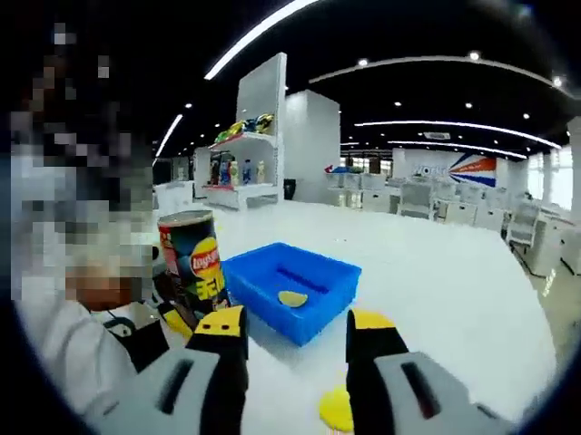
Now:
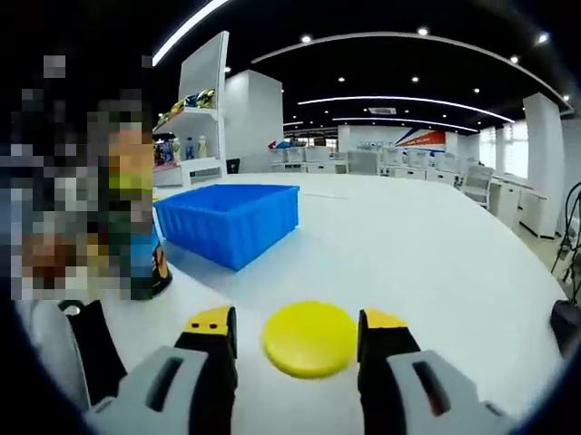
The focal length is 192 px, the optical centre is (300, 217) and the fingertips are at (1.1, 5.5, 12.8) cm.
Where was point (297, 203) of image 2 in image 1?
[357, 283]
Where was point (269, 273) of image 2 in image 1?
[326, 351]
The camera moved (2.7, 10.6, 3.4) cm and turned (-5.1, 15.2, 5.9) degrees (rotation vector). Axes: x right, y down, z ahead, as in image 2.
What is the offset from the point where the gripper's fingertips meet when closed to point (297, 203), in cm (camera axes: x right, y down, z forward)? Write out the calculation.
Same point in image 1: (357, 283)
Lens distortion: too large to triangulate
Estimated depth ≈ 30.9 cm
Right of the camera ≈ -0.6 cm
Down from the camera ≈ -2.4 cm
Offset = (right, down, depth) - fingertips = (-0.6, -2.4, 30.9) - (1.1, 5.5, 12.8) = (-1.7, -7.9, 18.1) cm
Between the fingers? no
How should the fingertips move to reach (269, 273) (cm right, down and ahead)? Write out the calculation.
Same point in image 1: (326, 351)
Lens distortion: too large to triangulate
Estimated depth ≈ 20.9 cm
Right of the camera ≈ -3.6 cm
Down from the camera ≈ 6.3 cm
Offset = (right, down, depth) - fingertips = (-3.6, 6.3, 20.9) - (1.1, 5.5, 12.8) = (-4.7, 0.8, 8.1) cm
Between the fingers? no
